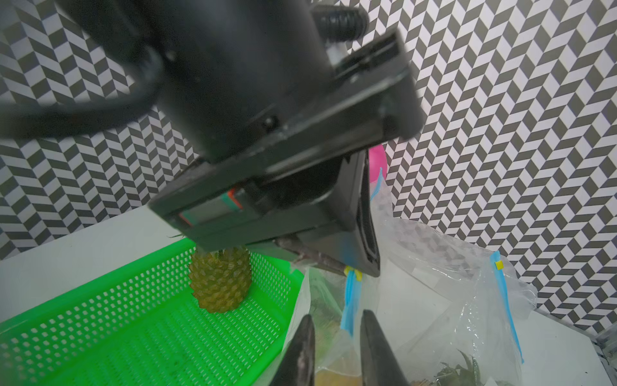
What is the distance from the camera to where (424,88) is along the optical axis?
47.1 centimetres

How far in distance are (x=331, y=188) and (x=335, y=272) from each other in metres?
0.069

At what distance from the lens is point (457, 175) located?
1.668 feet

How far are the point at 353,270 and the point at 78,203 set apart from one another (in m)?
0.702

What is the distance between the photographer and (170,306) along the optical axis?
1.259ft

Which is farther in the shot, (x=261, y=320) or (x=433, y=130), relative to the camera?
(x=433, y=130)

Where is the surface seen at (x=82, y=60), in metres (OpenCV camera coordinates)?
(-0.479, -0.262, 0.436)

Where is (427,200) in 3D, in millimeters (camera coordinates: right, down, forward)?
(281, 1, 563)

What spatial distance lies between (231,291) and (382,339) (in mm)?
356

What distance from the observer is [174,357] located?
32.7 centimetres

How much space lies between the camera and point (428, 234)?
21.78 inches

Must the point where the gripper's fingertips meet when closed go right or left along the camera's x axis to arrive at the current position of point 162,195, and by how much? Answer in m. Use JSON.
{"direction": "left", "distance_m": 0.062}

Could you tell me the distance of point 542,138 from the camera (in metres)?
0.414

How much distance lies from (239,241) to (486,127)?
21.49 inches

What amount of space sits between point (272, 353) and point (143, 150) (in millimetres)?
594

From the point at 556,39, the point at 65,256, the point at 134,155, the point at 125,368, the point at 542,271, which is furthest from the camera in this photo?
the point at 134,155

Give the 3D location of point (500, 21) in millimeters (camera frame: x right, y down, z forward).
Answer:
(314, -292, 376)

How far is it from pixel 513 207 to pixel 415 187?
203 mm

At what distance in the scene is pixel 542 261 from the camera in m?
0.490

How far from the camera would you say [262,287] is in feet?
1.360

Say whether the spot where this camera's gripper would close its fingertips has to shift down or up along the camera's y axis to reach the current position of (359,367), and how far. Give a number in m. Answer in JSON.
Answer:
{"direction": "down", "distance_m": 0.034}

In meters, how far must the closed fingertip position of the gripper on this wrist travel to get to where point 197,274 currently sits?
0.327

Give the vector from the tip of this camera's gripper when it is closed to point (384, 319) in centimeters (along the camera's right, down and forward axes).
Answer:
(12.6, 17.6, 34.4)

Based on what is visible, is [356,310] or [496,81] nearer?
[356,310]

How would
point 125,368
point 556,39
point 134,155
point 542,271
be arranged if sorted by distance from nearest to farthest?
point 125,368 < point 556,39 < point 542,271 < point 134,155

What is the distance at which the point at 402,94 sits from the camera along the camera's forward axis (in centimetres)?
4.7

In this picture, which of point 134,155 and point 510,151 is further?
point 134,155
